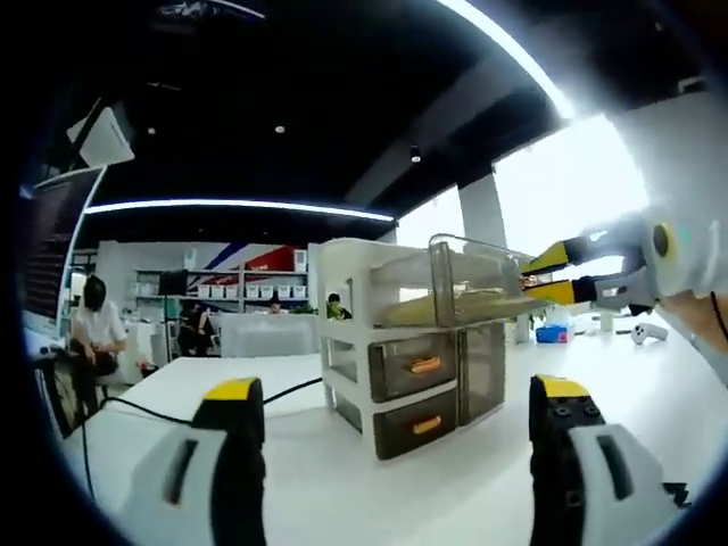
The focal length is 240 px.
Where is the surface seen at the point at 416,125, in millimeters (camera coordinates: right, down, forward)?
(299, -1666, 2162)

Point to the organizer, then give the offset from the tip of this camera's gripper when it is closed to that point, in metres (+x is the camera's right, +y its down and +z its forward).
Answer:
(393, 342), offset (0.007, 0.008, 0.099)

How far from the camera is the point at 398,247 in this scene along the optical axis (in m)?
0.237

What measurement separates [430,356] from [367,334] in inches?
3.05

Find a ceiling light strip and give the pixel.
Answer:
(239,203)

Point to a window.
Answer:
(569,172)

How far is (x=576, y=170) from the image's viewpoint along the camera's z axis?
64.00 inches

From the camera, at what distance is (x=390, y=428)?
0.679 feet

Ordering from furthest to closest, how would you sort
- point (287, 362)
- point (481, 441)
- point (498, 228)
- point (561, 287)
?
1. point (498, 228)
2. point (287, 362)
3. point (481, 441)
4. point (561, 287)

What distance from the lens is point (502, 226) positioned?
2.534 m

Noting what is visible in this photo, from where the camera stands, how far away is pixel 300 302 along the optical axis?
16.248ft

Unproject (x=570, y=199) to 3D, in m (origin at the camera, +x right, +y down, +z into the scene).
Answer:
(1.789, -0.806, 1.759)

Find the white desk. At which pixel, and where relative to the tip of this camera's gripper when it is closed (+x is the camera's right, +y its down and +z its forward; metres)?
[342, 477], offset (-0.042, 0.140, 0.049)

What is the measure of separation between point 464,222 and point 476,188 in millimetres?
495

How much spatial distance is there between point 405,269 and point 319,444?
0.236 m

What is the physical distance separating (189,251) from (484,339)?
558.5 cm

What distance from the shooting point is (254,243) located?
463.9 centimetres

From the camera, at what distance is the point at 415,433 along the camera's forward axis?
219 mm

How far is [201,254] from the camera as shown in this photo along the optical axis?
391.5 cm

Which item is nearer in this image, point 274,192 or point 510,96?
point 510,96
